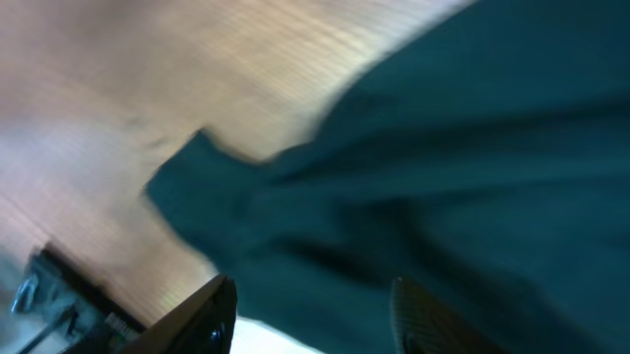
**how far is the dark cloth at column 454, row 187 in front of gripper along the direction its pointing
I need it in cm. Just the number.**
15.0

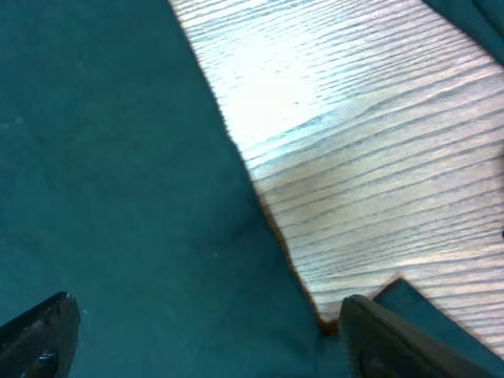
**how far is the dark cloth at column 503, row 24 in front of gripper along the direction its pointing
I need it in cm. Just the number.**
16.1

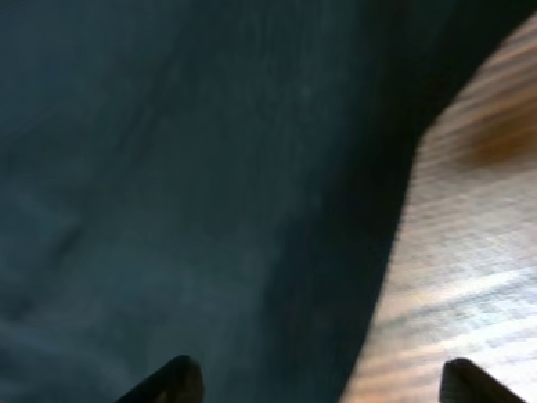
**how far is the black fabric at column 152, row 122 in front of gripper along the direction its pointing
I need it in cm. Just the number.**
8.8

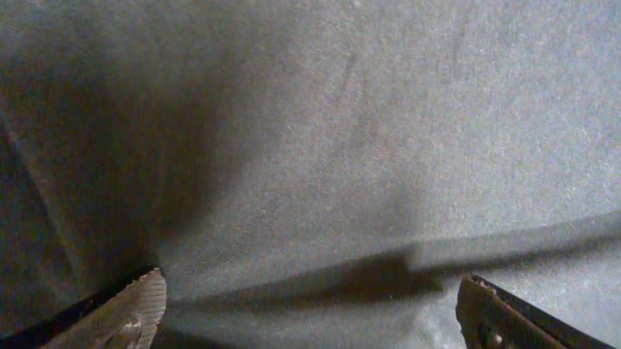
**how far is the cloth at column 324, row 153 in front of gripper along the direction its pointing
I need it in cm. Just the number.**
2.6

